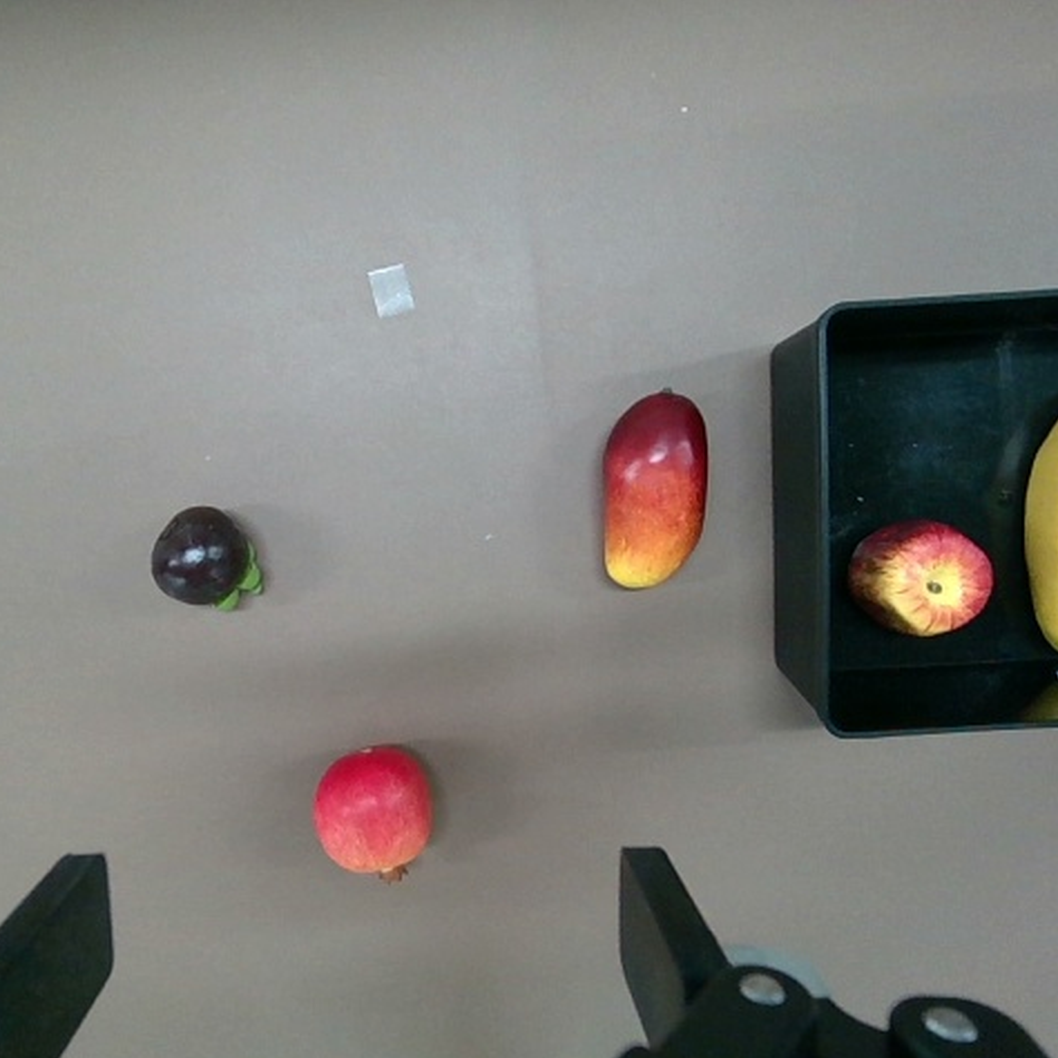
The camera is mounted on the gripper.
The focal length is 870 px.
1. From the camera's view, would pushing the small pale tag at (x=391, y=291) on its right side make it slide toward the apple?
No.
2. If the small pale tag at (x=391, y=291) drifted to the right in the image, would it gain clearance from the apple?
No.
3. For a narrow frame that holds only half the photo, right or left, which half should go in so the part of the box at (x=797, y=534) is included?
Right.
4. Which way should the camera turn, right or left, for the box at (x=797, y=534) to leave the frame before whatever is at the centre of the current view does?
Left.
